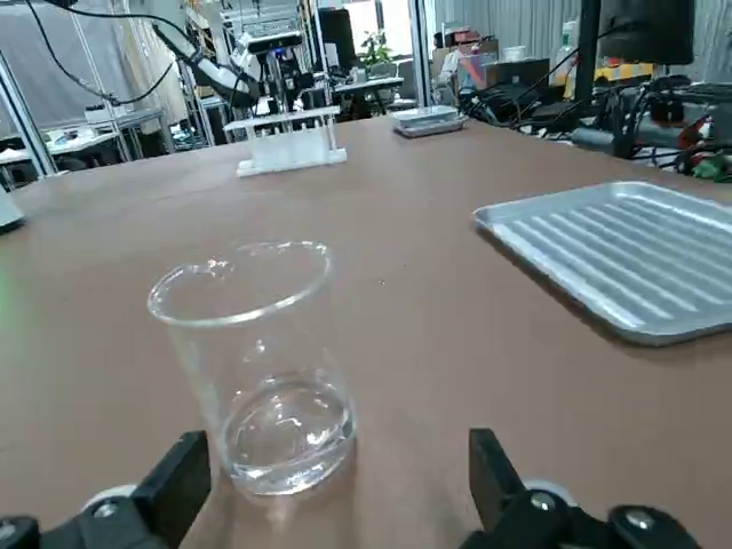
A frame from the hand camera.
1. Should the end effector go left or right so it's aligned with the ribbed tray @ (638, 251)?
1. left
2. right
2
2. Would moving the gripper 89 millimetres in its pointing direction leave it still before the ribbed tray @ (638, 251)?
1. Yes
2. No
1
